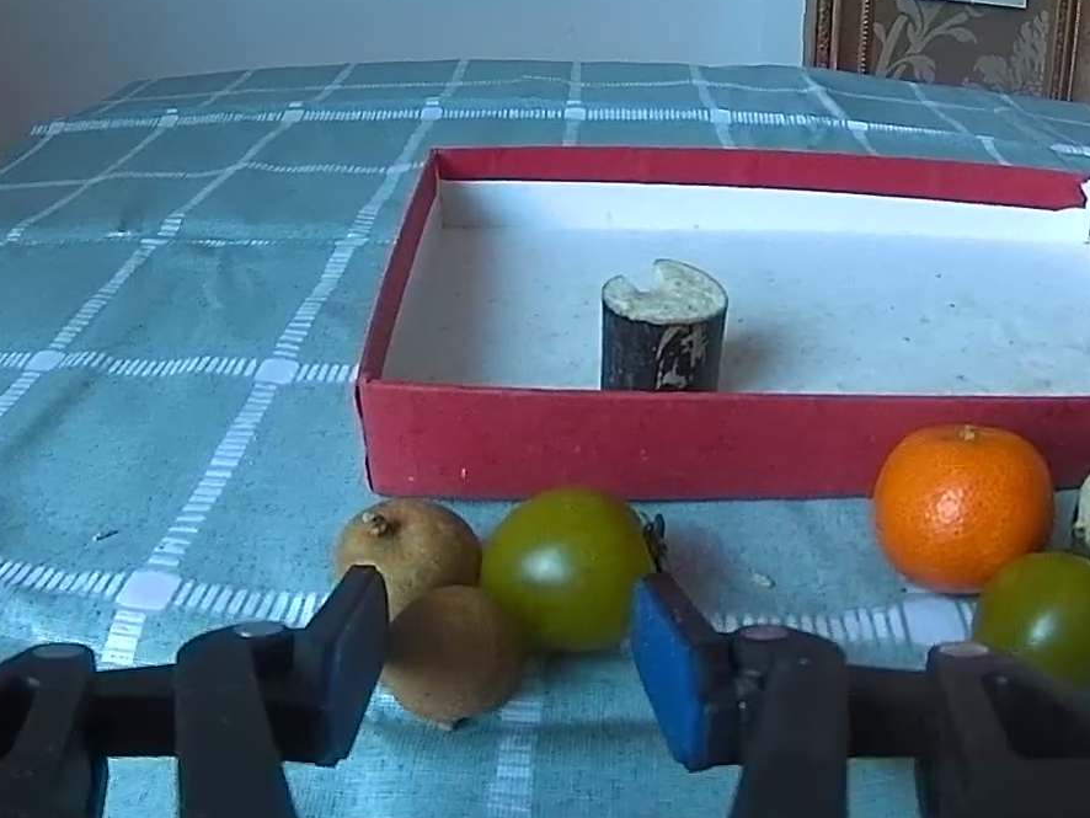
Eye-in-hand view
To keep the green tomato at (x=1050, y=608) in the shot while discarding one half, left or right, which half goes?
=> left
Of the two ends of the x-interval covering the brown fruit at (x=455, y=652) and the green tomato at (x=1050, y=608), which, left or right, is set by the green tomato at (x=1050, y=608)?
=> right
